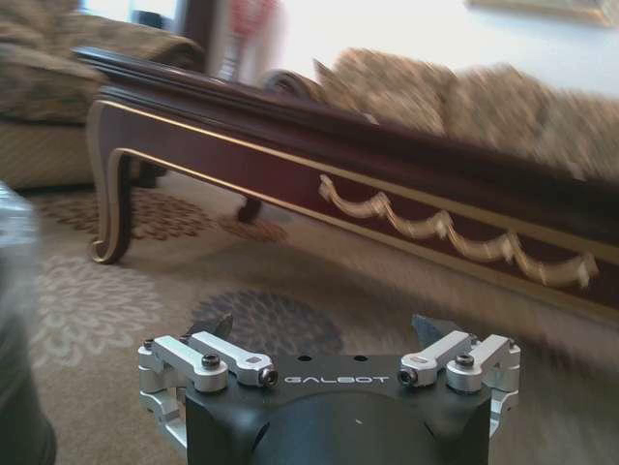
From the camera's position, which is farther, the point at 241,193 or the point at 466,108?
the point at 466,108

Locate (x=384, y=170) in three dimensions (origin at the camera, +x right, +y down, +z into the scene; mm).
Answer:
(140, -115, 674)

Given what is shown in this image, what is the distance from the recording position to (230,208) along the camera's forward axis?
1.783 metres

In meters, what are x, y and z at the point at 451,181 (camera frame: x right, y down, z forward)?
(0.244, -0.089, 0.635)

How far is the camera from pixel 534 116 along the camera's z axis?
2.115m

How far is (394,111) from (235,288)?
60.03 inches

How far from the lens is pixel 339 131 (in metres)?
0.680

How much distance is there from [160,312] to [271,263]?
1.600ft

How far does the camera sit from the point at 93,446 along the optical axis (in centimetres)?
52.3

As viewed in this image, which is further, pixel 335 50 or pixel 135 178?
pixel 335 50

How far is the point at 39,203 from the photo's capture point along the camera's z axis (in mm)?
1263

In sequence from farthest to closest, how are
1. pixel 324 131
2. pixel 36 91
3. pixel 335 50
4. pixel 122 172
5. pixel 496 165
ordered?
1. pixel 335 50
2. pixel 36 91
3. pixel 122 172
4. pixel 324 131
5. pixel 496 165

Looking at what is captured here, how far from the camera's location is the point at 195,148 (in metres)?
0.821

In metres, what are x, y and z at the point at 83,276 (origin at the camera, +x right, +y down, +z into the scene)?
(-0.546, 0.102, 0.926)

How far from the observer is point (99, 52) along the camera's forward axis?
83.1 cm

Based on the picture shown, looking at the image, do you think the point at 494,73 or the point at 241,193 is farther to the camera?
the point at 494,73

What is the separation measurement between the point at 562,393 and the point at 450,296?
19.62 inches

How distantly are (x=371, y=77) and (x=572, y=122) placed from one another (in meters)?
1.138

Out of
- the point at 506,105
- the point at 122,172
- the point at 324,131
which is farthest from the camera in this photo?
the point at 506,105

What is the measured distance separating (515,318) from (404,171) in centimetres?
100.7

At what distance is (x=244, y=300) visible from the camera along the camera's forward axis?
3.313ft

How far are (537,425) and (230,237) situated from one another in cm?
106.8

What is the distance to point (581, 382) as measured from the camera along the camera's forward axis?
1.036m
